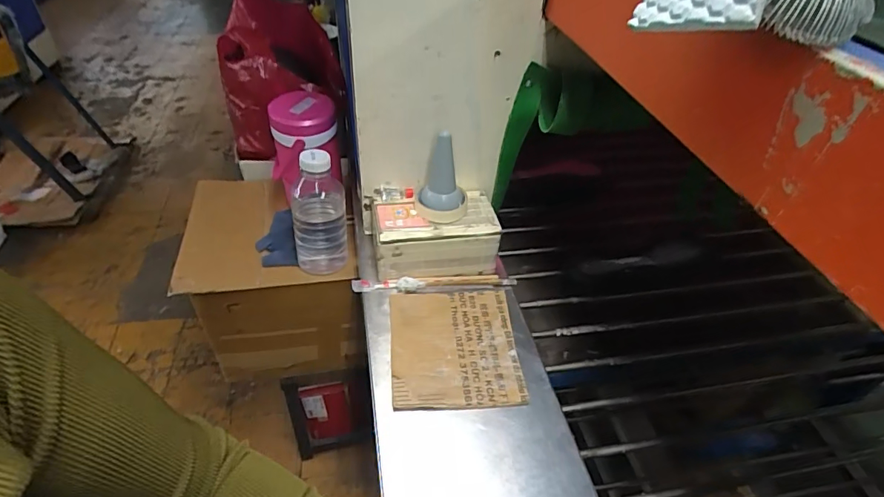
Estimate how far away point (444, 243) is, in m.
0.727
